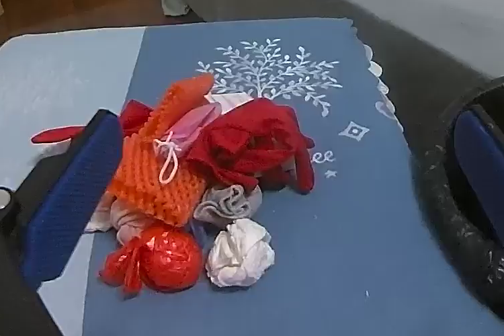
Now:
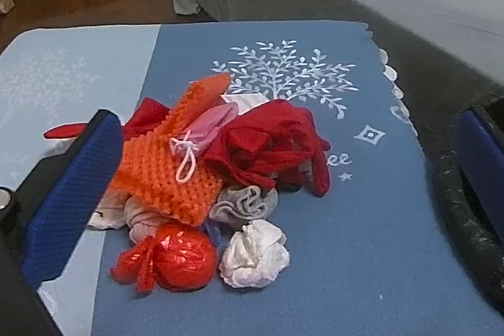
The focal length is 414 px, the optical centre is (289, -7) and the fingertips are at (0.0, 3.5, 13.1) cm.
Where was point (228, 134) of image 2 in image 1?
[210, 134]
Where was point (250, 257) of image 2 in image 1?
[234, 256]
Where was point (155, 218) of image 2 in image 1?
[140, 219]
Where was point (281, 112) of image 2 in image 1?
[263, 111]
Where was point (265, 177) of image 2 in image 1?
[248, 176]
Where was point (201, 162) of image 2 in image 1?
[184, 163]
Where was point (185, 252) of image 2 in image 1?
[171, 253]
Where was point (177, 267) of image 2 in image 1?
[163, 268]
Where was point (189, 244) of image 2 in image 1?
[174, 244]
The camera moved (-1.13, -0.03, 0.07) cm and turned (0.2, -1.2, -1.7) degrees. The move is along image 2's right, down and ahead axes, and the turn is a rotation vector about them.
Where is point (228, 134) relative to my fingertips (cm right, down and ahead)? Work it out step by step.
Same point in image 1: (210, 134)
Lens distortion: too large to triangulate
Depth ≈ 31.8 cm
Right of the camera ≈ -4.9 cm
Down from the camera ≈ 11.4 cm
Offset = (right, down, depth) - fingertips = (-4.9, 11.4, 31.8) - (0.0, 3.5, 13.1) = (-4.9, 7.9, 18.7) cm
Would closing now pinch that exact spot? no
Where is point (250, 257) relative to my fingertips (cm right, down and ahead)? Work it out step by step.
Same point in image 1: (234, 256)
Lens distortion: too large to triangulate
Depth ≈ 25.1 cm
Right of the camera ≈ -2.8 cm
Down from the camera ≈ 18.9 cm
Offset = (right, down, depth) - fingertips = (-2.8, 18.9, 25.1) - (0.0, 3.5, 13.1) = (-2.8, 15.4, 12.0) cm
Would closing now pinch that exact spot? no
